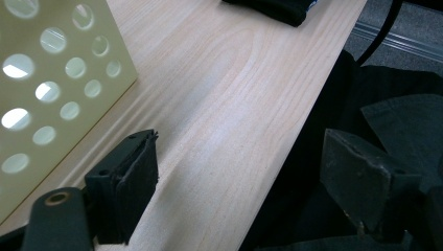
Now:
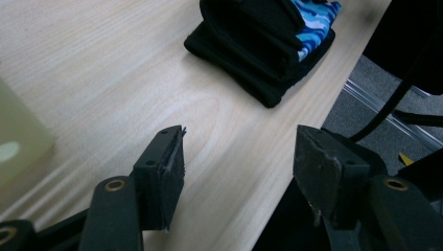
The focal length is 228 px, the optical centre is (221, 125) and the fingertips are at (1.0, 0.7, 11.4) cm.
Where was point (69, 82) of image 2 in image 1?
[138, 39]
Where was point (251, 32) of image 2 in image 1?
out of view
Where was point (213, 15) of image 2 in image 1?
out of view
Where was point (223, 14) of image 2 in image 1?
out of view
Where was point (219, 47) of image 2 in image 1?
out of view
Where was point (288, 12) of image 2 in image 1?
out of view
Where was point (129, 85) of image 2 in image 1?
[179, 33]
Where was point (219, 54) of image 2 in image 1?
out of view
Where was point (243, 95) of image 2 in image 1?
[272, 22]
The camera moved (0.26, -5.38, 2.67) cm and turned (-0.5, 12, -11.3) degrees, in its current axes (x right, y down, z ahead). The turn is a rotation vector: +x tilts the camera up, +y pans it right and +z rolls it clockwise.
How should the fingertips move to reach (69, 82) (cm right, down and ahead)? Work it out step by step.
Same point in image 1: (138, 39)
Lens distortion: small
Without the rotation = (138, 39) rotated by (0.5, -12, 11.3) degrees = (100, 7)
Parallax in y = 7 - 82 = -75 px
Pixels from centre = 7 - 125 = -118 px
Depth = (focal length × move down - pixels from centre × move ahead) / parallax = (228 × (-5.38) - (-118) × 2.67) / (-75) = (-1226.64 - (-315.06)) / (-75) = -911.58 / (-75) = 12.2 cm
Right of the camera ≈ -8.3 cm
Down from the camera ≈ -2.4 cm
From the fingertips = (right, down, depth) - fingertips = (-8.3, -2.4, 12.2) - (1.0, 0.7, 11.4) = (-9.3, -3.1, 0.8) cm
Between the fingers? no
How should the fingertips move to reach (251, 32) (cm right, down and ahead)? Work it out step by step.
Same point in image 1: out of view, so can't triangulate
Estimated depth ≈ 14.0 cm
Right of the camera = (x - centre x) × depth / focal length = (251 - 221) × 14.0 / 228 = 1.8 cm
Down from the camera = (y - centre y) × depth / focal length = (32 - 125) × 14.0 / 228 = -5.7 cm
From the fingertips = (right, down, depth) - fingertips = (1.8, -5.7, 14.0) - (1.0, 0.7, 11.4) = (0.8, -6.4, 2.6) cm
Between the fingers? no
